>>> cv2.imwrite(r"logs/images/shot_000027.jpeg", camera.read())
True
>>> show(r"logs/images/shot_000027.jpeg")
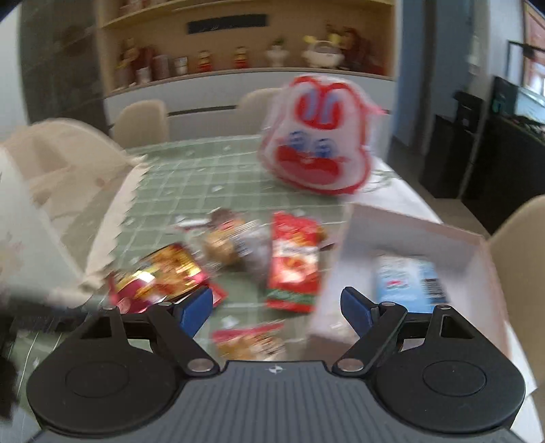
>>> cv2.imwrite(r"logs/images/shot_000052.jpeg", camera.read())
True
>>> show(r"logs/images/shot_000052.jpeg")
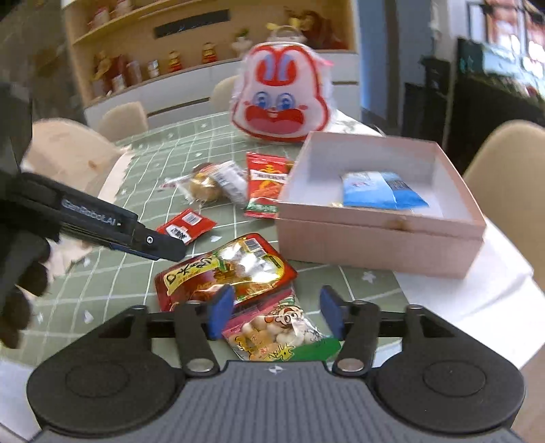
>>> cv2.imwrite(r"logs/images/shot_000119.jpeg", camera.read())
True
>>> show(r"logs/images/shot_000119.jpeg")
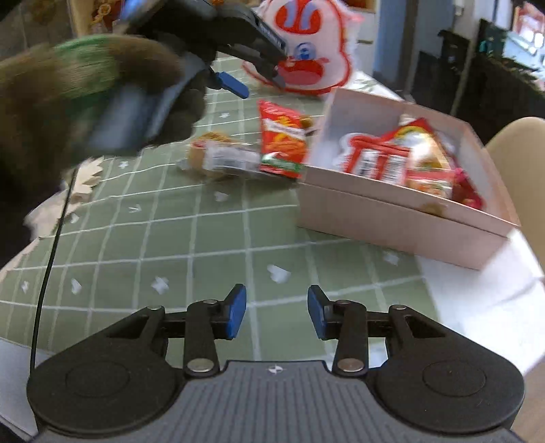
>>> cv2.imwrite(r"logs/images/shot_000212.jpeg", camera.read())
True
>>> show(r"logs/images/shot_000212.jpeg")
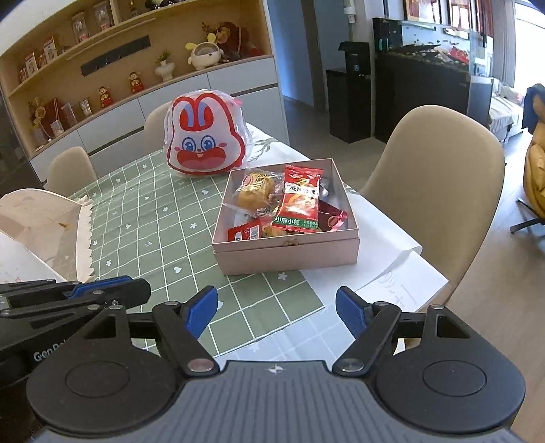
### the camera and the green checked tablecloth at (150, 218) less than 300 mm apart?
nope

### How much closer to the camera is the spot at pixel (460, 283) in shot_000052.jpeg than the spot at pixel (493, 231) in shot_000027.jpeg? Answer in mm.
1294 mm

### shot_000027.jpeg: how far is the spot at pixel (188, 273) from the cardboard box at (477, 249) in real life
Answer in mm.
roughly 381 mm

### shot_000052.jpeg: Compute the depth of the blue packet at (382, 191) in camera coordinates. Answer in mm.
roughly 258 mm

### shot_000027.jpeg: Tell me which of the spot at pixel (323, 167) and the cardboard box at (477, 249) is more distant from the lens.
the spot at pixel (323, 167)

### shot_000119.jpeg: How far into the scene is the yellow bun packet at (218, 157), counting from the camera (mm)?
roughly 235 mm

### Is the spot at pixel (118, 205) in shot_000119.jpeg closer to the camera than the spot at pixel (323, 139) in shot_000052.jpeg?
yep

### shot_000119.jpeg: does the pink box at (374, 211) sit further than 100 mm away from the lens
yep

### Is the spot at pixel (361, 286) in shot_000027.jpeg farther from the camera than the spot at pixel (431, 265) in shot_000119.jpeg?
yep

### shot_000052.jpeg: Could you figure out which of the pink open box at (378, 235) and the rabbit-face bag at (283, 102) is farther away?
the rabbit-face bag

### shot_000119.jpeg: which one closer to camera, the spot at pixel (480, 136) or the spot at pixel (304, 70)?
the spot at pixel (304, 70)

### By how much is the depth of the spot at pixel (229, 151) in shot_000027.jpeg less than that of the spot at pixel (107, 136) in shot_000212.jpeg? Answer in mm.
560 mm

